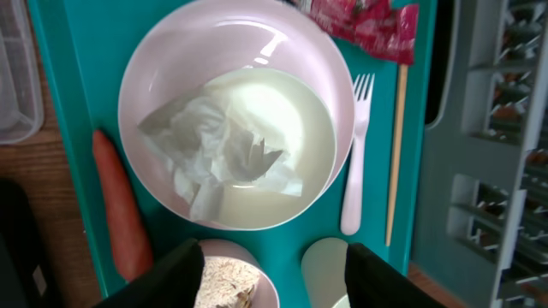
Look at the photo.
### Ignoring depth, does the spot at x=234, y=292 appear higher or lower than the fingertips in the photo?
In the photo, the spot at x=234, y=292 appears lower than the fingertips.

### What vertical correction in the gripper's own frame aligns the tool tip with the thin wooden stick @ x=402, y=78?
Go 2.4 centimeters up.

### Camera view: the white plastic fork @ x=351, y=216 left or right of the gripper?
That's right.

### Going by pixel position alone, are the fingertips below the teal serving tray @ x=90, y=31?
Yes.

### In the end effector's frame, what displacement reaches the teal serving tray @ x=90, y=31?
Shift 13.3 centimeters to the left, 6.5 centimeters up and 14.7 centimeters forward.

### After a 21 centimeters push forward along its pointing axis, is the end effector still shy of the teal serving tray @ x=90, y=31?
no

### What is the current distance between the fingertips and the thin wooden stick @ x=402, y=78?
22.3 centimeters.

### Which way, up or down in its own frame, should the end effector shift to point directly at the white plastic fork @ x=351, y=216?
Move the gripper down.

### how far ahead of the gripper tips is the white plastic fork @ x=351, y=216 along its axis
Still 15.3 centimeters.

